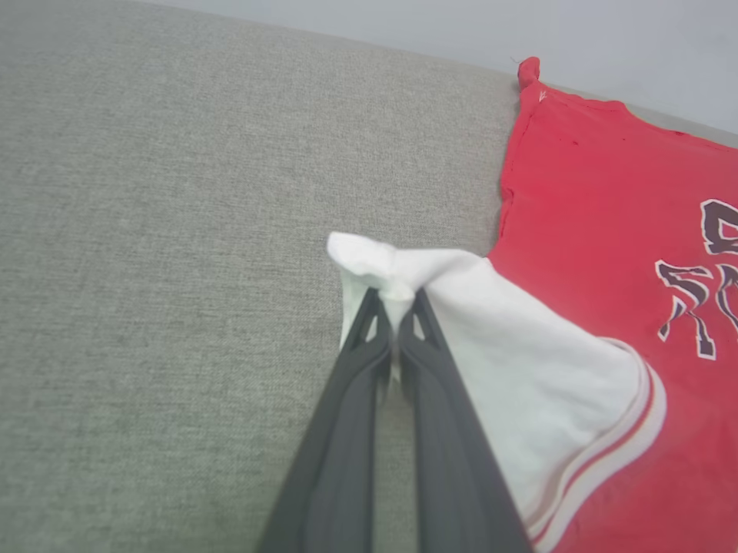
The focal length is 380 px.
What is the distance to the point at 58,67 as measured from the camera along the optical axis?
0.784 ft

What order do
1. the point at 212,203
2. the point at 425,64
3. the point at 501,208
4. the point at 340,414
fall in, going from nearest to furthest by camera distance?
1. the point at 340,414
2. the point at 212,203
3. the point at 501,208
4. the point at 425,64

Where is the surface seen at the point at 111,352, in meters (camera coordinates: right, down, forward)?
(-0.092, 0.027, 0.144)

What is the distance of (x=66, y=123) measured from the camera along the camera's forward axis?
0.21 meters

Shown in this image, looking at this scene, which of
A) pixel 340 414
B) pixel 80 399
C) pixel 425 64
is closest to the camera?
pixel 340 414

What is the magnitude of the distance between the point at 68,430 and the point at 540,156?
0.953 feet

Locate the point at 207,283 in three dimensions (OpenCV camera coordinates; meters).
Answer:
(-0.066, 0.003, 0.164)

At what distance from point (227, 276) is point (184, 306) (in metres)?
0.02

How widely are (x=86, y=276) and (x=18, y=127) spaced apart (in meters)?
0.11

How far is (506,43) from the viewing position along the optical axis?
502 mm

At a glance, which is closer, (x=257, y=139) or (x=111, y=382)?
(x=111, y=382)

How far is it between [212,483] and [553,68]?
64.7 centimetres

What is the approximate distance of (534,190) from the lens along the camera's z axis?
0.763 ft

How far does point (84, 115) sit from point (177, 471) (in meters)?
0.20

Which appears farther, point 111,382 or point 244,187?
point 244,187

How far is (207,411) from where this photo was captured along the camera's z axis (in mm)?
139

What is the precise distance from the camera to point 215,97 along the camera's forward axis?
0.786ft

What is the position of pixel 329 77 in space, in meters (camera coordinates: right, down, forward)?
(-0.029, -0.151, 0.281)

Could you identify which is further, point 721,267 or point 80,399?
point 721,267

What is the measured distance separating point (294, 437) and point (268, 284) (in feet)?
0.21

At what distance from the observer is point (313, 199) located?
7.86 inches

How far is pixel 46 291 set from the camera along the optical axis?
0.15 metres

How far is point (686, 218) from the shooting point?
24.0 cm
